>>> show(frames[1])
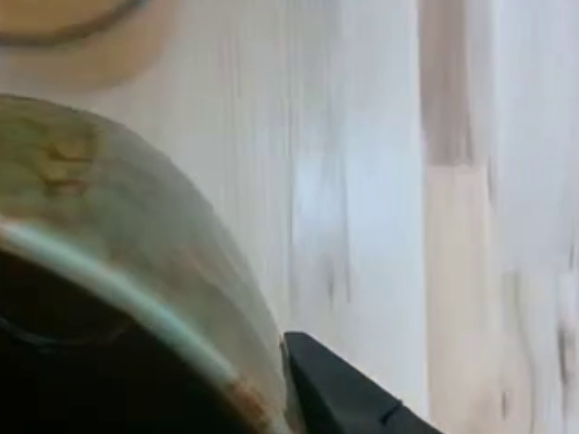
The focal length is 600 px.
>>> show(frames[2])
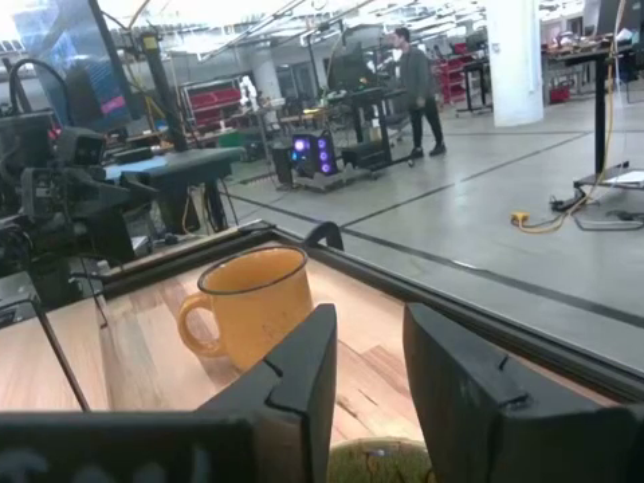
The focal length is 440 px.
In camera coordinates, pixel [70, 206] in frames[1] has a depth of 2.6 inches.
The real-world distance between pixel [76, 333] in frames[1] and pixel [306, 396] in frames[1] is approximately 4.0 inches.
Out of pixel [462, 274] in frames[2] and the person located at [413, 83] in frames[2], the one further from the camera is the person located at [413, 83] in frames[2].
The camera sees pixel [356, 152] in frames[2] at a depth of 203.2 inches.
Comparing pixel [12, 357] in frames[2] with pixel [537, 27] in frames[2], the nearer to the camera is pixel [12, 357] in frames[2].
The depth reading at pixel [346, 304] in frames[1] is 13.9 inches.
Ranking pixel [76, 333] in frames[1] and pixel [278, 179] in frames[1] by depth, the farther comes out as pixel [278, 179] in frames[1].
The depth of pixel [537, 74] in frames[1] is 14.9 inches.
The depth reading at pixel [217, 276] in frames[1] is 3.4 inches.
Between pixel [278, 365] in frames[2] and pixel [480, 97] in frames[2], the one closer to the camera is pixel [278, 365] in frames[2].
